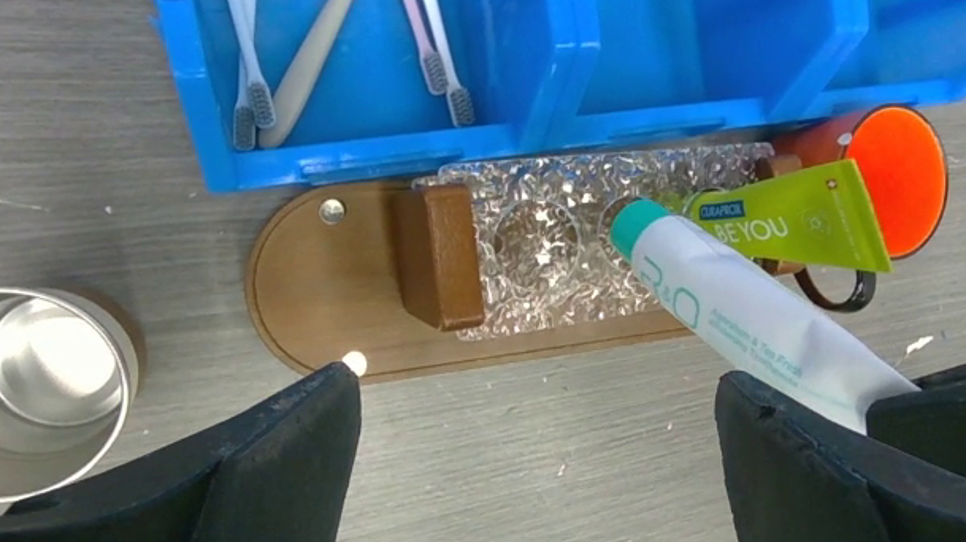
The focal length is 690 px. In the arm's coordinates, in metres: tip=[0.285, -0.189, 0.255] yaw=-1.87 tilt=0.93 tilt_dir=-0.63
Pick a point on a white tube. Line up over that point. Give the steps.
White tube: at (763, 328)
Going straight down, the gripper lands at: (374, 327)
Error right in the image ≈ 0.097 m
Error up in the image ≈ 0.007 m
Image right, in the arm's axes = (cos(yaw), sin(yaw)) = (cos(-1.87), sin(-1.87)) = (-0.295, -0.956)
Image up, in the arm's axes = (-sin(yaw), cos(yaw)) = (0.956, -0.295)
Move = error right · image right + error up · image up = 0.097 · (-0.295, -0.956) + 0.007 · (0.956, -0.295) = (-0.022, -0.095) m
Target = tip + move = (0.285, -0.189) + (-0.022, -0.095) = (0.263, -0.284) m
Length of the move = √((-0.022)² + (-0.095)²) = 0.098 m
Lined up before moving (within 0.02 m)? 0.098 ≥ 0.02, so no
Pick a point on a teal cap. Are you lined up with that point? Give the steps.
Teal cap: at (638, 214)
Going straight down, the gripper lands at: (374, 327)
Error right in the image ≈ 0.091 m
Error up in the image ≈ 0.050 m
Image right, in the arm's axes = (cos(yaw), sin(yaw)) = (cos(-1.87), sin(-1.87)) = (-0.295, -0.956)
Image up, in the arm's axes = (-sin(yaw), cos(yaw)) = (0.956, -0.295)
Move = error right · image right + error up · image up = 0.091 · (-0.295, -0.956) + 0.050 · (0.956, -0.295) = (0.021, -0.102) m
Target = tip + move = (0.285, -0.189) + (0.021, -0.102) = (0.306, -0.291) m
Length of the move = √(0.021² + (-0.102)²) = 0.104 m
Lined up (within 0.02 m)? 0.104 ≥ 0.02, so no
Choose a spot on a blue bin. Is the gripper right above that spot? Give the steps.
Blue bin: at (647, 24)
Going straight down, the gripper lands at: (374, 327)
Error right in the image ≈ 0.166 m
Error up in the image ≈ 0.180 m
Image right, in the arm's axes = (cos(yaw), sin(yaw)) = (cos(-1.87), sin(-1.87)) = (-0.295, -0.956)
Image up, in the arm's axes = (-sin(yaw), cos(yaw)) = (0.956, -0.295)
Move = error right · image right + error up · image up = 0.166 · (-0.295, -0.956) + 0.180 · (0.956, -0.295) = (0.123, -0.212) m
Target = tip + move = (0.285, -0.189) + (0.123, -0.212) = (0.408, -0.401) m
Length of the move = √(0.123² + (-0.212)²) = 0.245 m
Lined up (within 0.02 m)? 0.245 ≥ 0.02, so no
